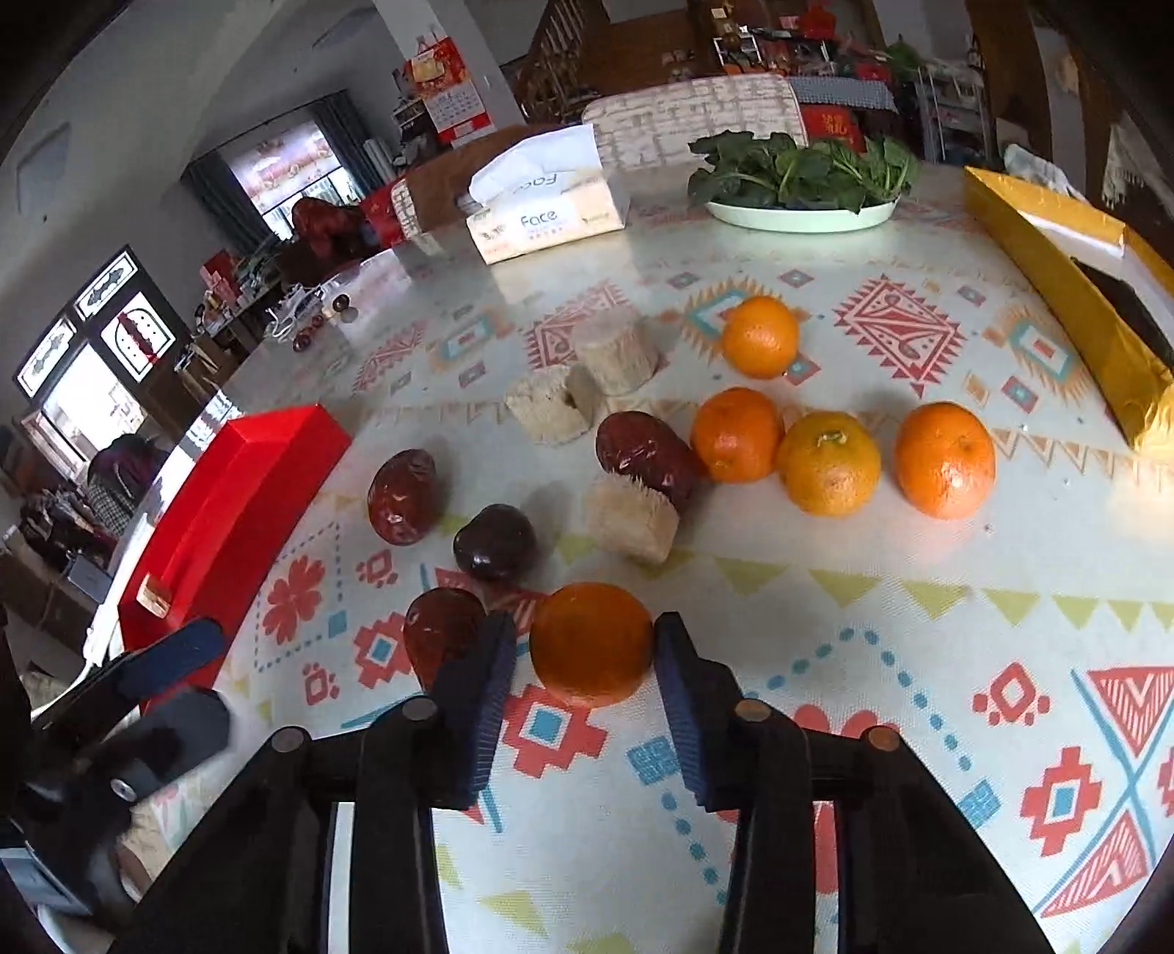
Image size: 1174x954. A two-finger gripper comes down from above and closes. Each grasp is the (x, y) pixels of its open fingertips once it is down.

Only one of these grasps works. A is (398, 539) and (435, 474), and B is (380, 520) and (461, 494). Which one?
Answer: B

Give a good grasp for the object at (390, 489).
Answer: [[382, 573], [450, 446]]

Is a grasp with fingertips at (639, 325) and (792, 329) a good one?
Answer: No

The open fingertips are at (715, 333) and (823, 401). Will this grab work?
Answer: Yes

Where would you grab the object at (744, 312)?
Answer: [[699, 365], [824, 361]]

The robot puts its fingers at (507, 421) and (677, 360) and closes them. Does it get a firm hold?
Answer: Yes

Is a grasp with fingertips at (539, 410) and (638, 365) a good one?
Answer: No

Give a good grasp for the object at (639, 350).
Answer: [[507, 434], [663, 343]]

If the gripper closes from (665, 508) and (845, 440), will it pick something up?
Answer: No

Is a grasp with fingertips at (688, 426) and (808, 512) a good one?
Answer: No

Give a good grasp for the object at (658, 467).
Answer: [[663, 598], [680, 423]]

